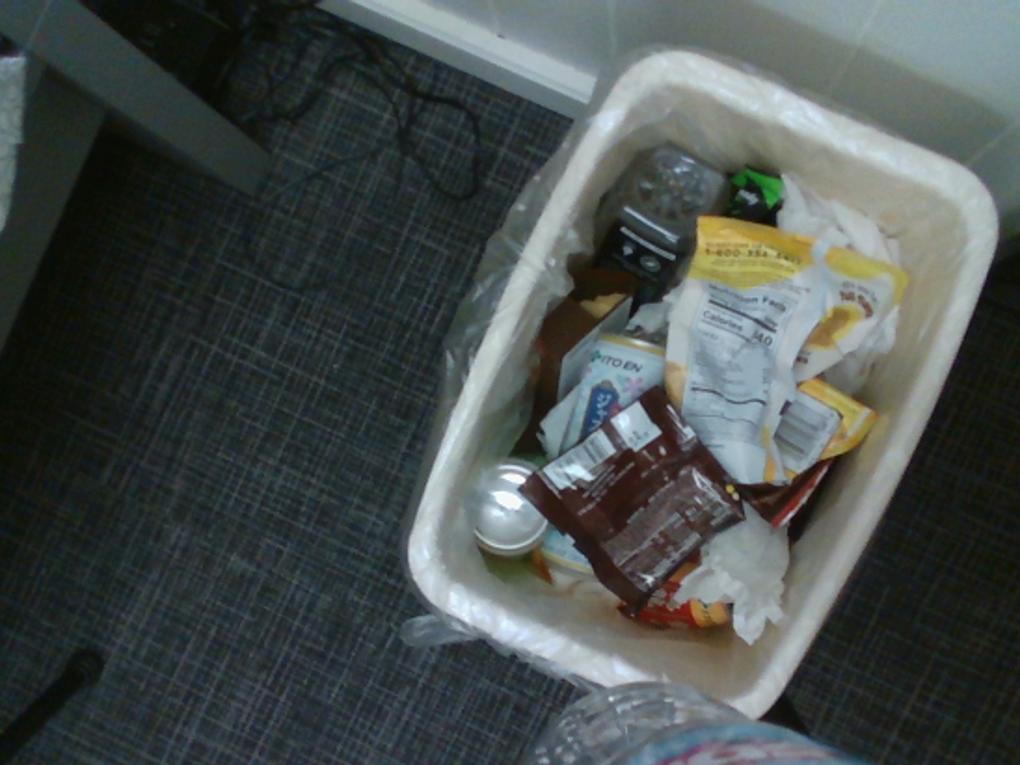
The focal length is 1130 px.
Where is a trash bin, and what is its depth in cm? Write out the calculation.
Position in the image: (678, 97)
Edges: (559, 672), (810, 101)
Span in the image = √((810 - 559)² + (672 - 101)²) = 624 px
True span ≈ 31.7 cm
Depth = focal length · true span / span in the image = 1130 · 31.7 / 624 = 57.4 cm
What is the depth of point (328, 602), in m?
0.977
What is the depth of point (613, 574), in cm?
64.2
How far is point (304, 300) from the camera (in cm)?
98.0
